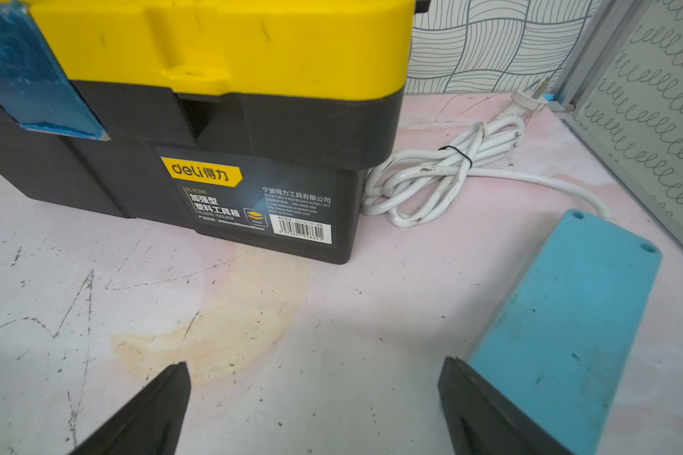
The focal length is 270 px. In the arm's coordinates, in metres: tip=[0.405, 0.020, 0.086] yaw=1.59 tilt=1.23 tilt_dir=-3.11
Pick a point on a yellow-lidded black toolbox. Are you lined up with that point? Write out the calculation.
Yellow-lidded black toolbox: at (204, 109)
Going straight down, the gripper lands at: (318, 420)
Offset right in the image ≈ -0.045 m
Offset up in the image ≈ 0.087 m
Image right, in the arm's axes = (cos(yaw), sin(yaw)) = (cos(1.59), sin(1.59)) = (-0.019, 1.000)
Image up, in the arm's axes = (-sin(yaw), cos(yaw)) = (-1.000, -0.019)
Move = offset right × image right + offset up × image up = -0.045 × (-0.019, 1.000) + 0.087 × (-1.000, -0.019) = (-0.086, -0.047) m
Target = tip + move = (0.405, 0.020) + (-0.086, -0.047) = (0.319, -0.027) m
Length of the move = √((-0.086)² + (-0.047)²) = 0.098 m
Lined up (within 0.02 m)? 0.098 ≥ 0.02, so no
